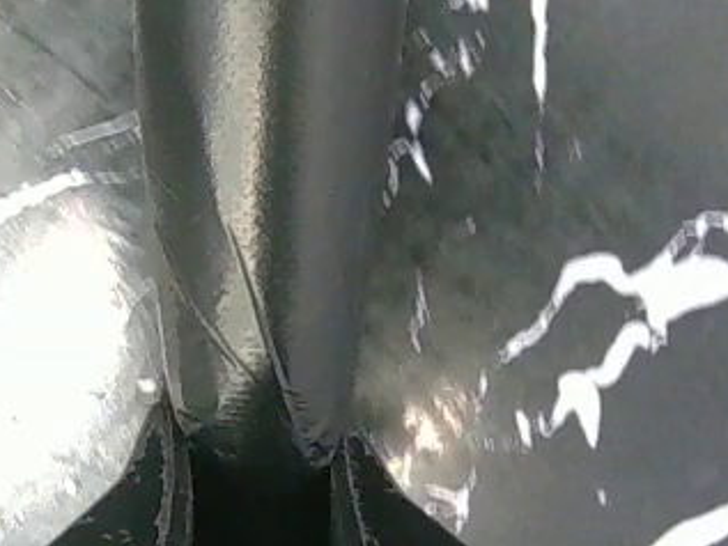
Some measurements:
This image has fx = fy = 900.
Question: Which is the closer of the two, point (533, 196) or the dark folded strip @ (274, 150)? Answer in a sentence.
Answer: From the camera's viewpoint, the closer of point (533, 196) and the dark folded strip @ (274, 150) is the dark folded strip @ (274, 150).

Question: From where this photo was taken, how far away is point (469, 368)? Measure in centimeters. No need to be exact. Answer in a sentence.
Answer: Point (469, 368) is at a depth of 16 centimeters.

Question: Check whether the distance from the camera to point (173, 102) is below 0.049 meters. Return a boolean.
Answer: False

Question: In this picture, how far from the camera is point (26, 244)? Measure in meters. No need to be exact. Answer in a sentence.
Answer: In camera coordinates, point (26, 244) has a depth of 0.14 meters.

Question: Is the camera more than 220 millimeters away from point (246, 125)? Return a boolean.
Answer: False

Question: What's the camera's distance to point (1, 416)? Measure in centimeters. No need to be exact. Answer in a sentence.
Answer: Measured from the camera, point (1, 416) is 15 centimeters away.

